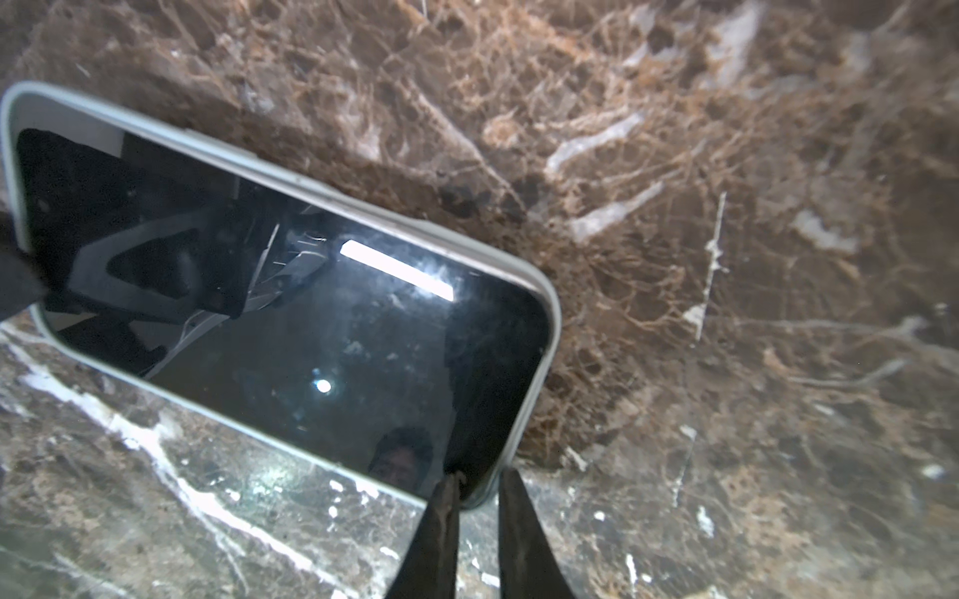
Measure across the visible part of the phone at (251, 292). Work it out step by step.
Physical size ~ 7.4 cm
Opposite edges: (203, 413), (299, 175)
Size in pixels = sqrt((299 - 203)**2 + (413 - 175)**2) = 257 px
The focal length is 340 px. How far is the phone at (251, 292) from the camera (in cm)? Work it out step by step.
Depth = focal length * physical size / size in pixels = 340 * 7.4 / 257 = 9.8 cm
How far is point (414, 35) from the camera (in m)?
0.08
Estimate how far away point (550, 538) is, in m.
0.11
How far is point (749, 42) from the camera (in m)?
0.07
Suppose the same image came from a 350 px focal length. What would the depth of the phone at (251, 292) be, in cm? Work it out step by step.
Depth = focal length * physical size / size in pixels = 350 * 7.4 / 257 = 10.1 cm
